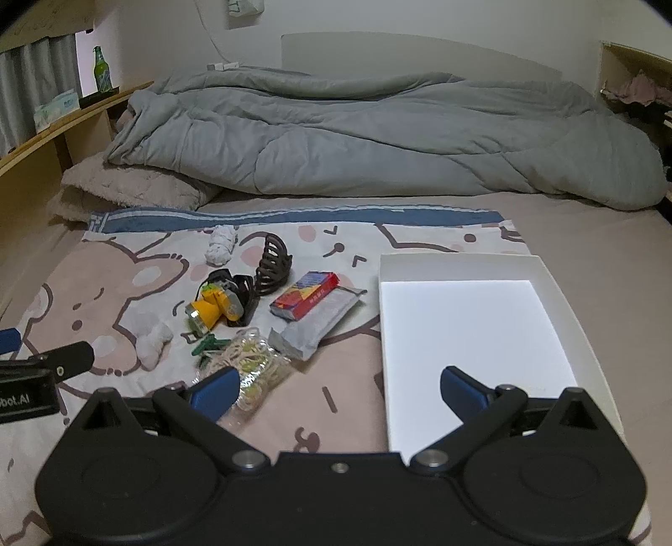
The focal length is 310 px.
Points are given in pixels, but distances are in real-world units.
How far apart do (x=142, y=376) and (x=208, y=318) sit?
0.425 feet

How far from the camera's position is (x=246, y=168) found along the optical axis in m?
0.666

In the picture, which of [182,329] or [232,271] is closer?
[182,329]

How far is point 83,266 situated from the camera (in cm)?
49.4

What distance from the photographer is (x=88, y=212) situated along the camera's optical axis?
60.4 cm

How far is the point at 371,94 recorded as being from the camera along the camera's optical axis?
0.849 metres

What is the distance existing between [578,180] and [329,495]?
975mm

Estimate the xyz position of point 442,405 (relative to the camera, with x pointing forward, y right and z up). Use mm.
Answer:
(328, 113, -129)

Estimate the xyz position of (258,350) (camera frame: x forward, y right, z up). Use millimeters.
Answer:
(359, -100, -70)

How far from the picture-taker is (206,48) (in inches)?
33.69

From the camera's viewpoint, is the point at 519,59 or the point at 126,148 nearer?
the point at 126,148

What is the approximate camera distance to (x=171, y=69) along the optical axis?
896 millimetres

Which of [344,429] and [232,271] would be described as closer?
[344,429]

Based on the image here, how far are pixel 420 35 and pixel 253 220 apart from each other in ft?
3.134

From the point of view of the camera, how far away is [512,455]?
2.02 inches

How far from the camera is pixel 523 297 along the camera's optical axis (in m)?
0.442

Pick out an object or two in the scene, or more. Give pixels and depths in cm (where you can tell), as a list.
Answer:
- grey pouch (321, 321): 39.9 cm
- empty white tray (470, 328): 40.6 cm
- band bag (251, 370)

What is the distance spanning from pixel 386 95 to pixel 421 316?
799 mm
